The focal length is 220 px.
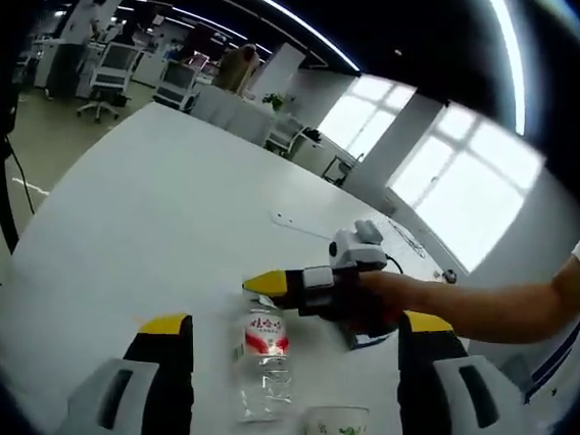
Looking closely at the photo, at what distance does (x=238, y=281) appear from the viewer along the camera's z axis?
0.970 ft

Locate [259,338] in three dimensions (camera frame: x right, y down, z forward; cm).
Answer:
(-2.9, 11.4, 18.0)

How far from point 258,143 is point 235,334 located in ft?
3.399

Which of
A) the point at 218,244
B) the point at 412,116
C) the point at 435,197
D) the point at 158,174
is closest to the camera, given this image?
the point at 218,244

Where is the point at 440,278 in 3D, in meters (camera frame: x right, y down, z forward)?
(1.123, 0.449, 1.272)

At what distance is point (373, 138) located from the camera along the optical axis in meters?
3.320

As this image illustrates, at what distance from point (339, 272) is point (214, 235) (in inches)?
8.38

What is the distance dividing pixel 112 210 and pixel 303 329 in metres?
0.334

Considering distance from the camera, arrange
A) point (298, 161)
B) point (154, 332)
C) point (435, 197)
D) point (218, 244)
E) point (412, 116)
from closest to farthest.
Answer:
point (154, 332)
point (218, 244)
point (435, 197)
point (412, 116)
point (298, 161)

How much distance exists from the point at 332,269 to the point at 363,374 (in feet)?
0.668

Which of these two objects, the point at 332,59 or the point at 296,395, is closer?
the point at 296,395

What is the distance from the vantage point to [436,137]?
2387 millimetres

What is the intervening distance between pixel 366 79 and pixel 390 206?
3051 mm

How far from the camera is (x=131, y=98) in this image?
99.11 inches

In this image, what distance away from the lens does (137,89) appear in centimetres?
301.9

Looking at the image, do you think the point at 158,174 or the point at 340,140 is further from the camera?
the point at 340,140

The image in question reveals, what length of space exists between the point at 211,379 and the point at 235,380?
0.026 meters

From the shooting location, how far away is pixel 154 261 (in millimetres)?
230

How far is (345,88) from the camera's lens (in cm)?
411.2

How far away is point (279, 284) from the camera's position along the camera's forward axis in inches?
8.85

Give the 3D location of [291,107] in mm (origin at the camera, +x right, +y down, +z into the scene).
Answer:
(28, -3139, 5591)

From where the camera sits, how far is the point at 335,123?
4112 mm

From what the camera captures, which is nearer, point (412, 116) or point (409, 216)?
point (409, 216)
